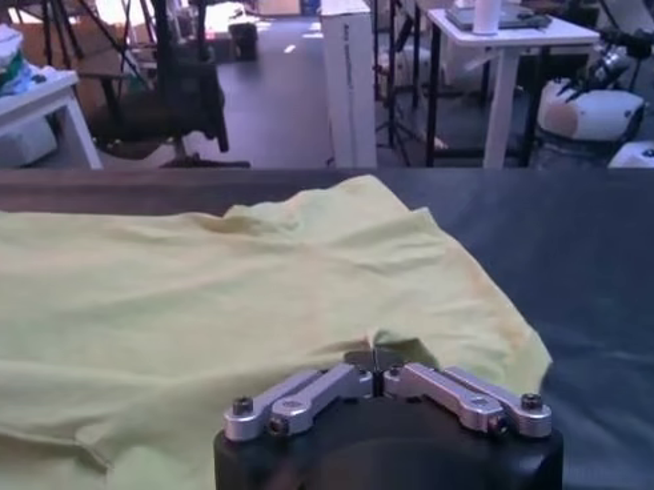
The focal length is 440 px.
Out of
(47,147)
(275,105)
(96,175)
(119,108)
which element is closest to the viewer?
(96,175)

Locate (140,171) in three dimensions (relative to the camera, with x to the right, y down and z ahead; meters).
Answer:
(-0.239, -0.095, 0.579)

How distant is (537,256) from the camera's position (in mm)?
371

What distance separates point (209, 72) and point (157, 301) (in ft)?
5.807

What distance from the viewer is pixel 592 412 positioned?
24.9cm

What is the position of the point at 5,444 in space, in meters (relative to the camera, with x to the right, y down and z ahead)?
(-0.188, 0.117, 0.265)

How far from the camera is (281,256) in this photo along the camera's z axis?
398 millimetres

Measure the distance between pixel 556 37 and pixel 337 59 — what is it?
564mm

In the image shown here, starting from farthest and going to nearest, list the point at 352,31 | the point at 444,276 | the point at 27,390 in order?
1. the point at 352,31
2. the point at 444,276
3. the point at 27,390

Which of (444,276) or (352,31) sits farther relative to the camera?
(352,31)

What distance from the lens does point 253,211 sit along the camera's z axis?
45.0cm

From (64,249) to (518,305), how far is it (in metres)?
0.416

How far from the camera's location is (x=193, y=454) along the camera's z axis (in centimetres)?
24.7

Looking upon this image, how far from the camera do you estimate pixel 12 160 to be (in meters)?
2.492

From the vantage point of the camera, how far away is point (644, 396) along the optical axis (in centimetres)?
25.3

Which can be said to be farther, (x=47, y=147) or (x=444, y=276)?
(x=47, y=147)

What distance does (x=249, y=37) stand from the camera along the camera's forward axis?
4551 millimetres

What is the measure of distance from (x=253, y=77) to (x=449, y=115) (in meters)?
2.013

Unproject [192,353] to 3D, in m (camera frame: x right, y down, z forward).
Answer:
(-0.094, 0.076, 0.312)

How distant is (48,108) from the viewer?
106.8 centimetres

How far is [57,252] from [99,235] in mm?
39

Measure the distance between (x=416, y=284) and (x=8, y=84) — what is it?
1047 millimetres

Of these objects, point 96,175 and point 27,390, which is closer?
point 27,390
